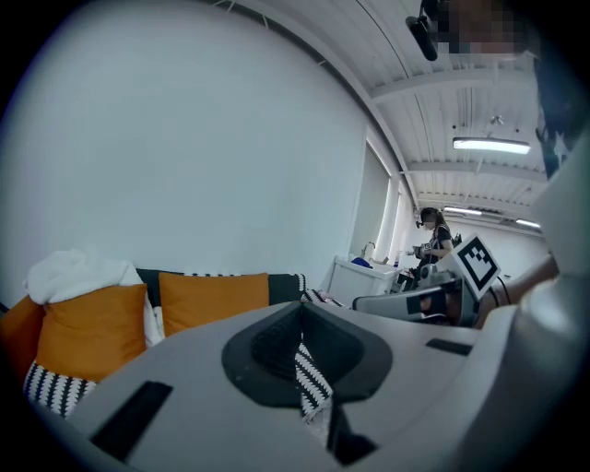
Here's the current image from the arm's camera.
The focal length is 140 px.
**Tell me the distance from the camera to the surface at [324, 226]. A rough figure will do.**
1148 mm, roughly.

**From the camera's point of view, is the surface at [320, 261] or the surface at [397, 161] farther away?**
The surface at [397, 161].

**between the surface at [261, 189] and the surface at [334, 269] which is further from camera**
The surface at [334, 269] is farther.

**Estimate depth: the surface at [331, 156]. A rough figure will do.**
Estimated at 1091 mm.

**What depth does the camera see the surface at [257, 326] at? A rough figure will do.**
71 mm from the camera.

**How far does the surface at [324, 226] sit from the surface at [334, 269]? A rough figure will do.**
The distance is about 461 mm.

